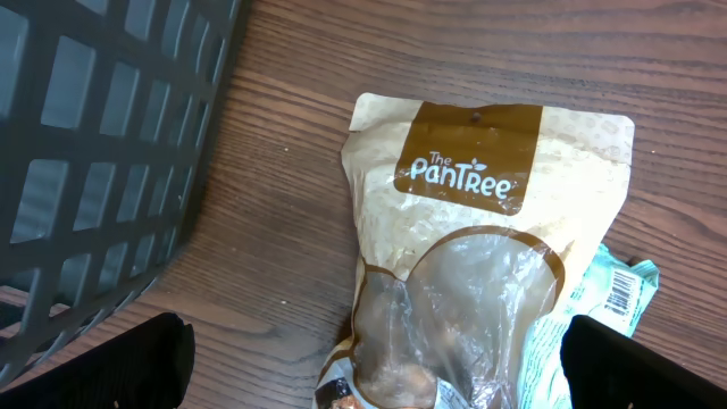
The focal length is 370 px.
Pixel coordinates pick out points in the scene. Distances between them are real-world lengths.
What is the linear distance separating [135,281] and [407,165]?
0.504 ft

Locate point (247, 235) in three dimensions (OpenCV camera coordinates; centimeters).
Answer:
(-8.2, 2.1, 25.7)

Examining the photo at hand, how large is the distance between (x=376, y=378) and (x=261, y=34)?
0.23 m

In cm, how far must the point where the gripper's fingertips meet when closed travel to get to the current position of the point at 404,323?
11.0

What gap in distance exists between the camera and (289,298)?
25.8 centimetres

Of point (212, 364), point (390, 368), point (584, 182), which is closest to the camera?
point (584, 182)

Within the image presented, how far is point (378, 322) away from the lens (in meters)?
0.20

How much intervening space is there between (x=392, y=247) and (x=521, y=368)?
0.301 feet

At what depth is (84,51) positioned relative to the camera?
0.11 m

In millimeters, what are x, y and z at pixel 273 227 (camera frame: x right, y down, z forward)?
(-64, 15, 255)

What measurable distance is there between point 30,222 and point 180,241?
11.9cm

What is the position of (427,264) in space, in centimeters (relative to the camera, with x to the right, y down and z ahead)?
(3.3, 3.1, 19.7)

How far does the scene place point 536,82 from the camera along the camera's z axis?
0.24 m

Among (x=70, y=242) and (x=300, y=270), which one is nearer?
(x=70, y=242)

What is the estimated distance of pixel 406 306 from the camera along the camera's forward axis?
19.7 cm

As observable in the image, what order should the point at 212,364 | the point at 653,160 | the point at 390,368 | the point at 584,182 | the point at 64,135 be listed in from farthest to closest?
the point at 212,364
the point at 653,160
the point at 390,368
the point at 584,182
the point at 64,135

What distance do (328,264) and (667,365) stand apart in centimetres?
20.4

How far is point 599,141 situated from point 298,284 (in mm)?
200

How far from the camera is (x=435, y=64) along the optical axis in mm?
241

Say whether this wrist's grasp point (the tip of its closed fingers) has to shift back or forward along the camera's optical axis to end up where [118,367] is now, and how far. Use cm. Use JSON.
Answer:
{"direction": "back", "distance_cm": 2.6}

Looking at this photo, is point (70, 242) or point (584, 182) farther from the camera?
point (584, 182)

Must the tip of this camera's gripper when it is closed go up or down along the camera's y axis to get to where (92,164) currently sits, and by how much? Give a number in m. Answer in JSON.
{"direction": "up", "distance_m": 0.048}

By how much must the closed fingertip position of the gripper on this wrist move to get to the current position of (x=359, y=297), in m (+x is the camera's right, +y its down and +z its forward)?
(-0.002, 0.021, 0.126)

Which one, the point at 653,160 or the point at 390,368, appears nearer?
the point at 390,368

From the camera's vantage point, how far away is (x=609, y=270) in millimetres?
218

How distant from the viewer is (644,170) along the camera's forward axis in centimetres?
23.4

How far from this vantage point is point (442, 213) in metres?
0.20
